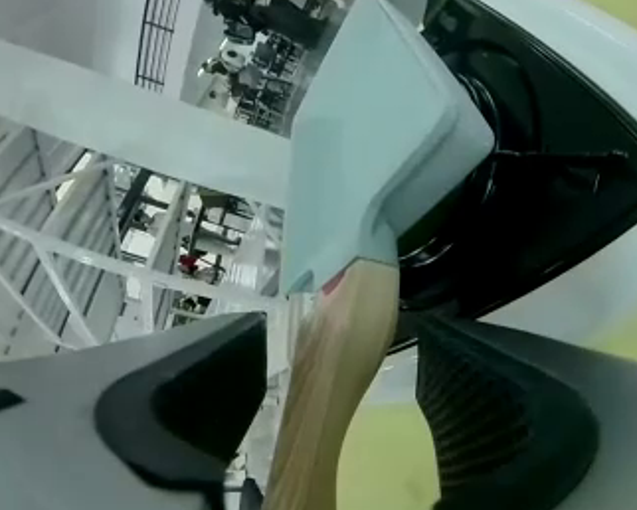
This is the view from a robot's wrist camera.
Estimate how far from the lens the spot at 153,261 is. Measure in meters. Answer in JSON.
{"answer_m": 1.08}
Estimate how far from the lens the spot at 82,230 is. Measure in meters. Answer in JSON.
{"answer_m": 1.30}
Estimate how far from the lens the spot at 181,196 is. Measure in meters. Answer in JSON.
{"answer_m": 1.30}
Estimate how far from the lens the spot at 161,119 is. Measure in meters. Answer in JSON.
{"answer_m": 1.06}
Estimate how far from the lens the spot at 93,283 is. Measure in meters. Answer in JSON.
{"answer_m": 1.68}
